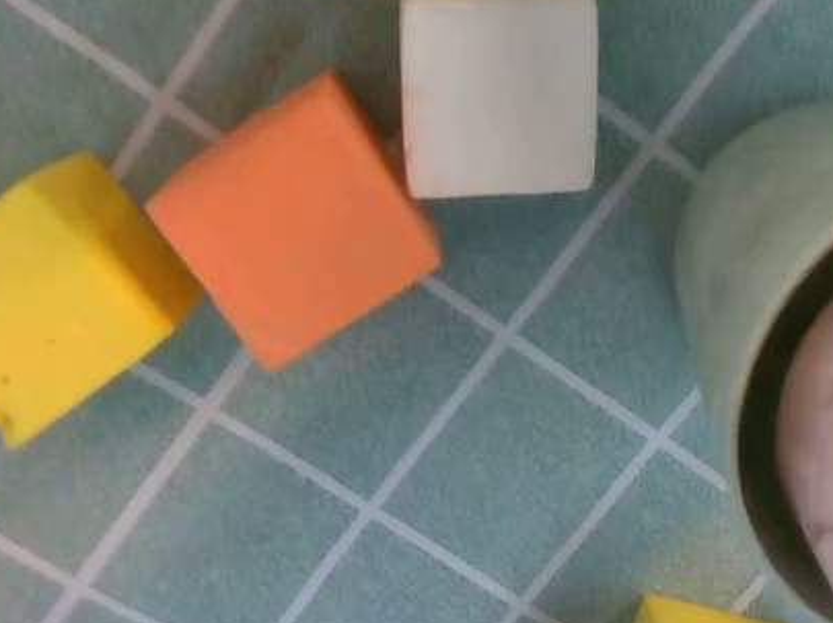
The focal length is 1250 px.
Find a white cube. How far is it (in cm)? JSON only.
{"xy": [498, 89], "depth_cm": 21.0}
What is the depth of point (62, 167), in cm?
21.8
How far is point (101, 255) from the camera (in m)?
0.209
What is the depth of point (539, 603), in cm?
27.1
